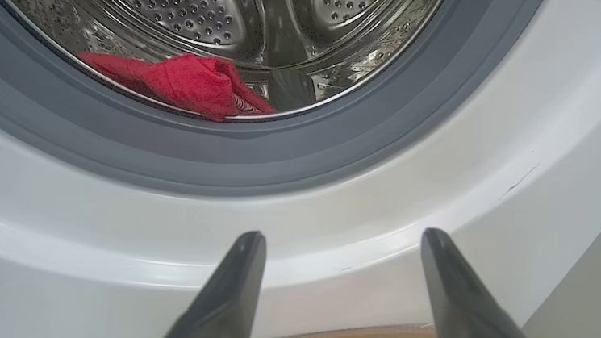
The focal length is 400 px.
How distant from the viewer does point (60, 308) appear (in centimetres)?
32.3

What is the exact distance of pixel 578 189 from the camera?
0.873 feet

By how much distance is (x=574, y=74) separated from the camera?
0.221m

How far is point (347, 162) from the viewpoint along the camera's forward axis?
261 millimetres

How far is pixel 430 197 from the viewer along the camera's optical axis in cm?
28.5

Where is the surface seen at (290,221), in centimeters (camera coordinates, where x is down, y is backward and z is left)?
(4.0, -29.9, 0.7)

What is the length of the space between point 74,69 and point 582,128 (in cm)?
34.0

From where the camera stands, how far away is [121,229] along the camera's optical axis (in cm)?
29.2

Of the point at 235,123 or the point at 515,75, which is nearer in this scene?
the point at 515,75

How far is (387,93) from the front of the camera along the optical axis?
10.53 inches

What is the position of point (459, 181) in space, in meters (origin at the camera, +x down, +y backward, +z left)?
(0.010, -0.275, -0.114)

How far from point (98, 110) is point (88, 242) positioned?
9.7 centimetres

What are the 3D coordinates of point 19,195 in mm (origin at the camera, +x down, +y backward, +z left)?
(17, -265, 178)

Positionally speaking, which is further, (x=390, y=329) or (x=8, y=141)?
(x=390, y=329)

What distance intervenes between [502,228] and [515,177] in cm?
5.0

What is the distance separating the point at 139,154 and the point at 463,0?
218mm

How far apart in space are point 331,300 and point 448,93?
20.7 centimetres

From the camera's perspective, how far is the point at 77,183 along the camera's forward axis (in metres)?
0.264

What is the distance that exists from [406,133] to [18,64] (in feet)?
0.764

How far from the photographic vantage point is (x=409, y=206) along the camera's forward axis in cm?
29.1
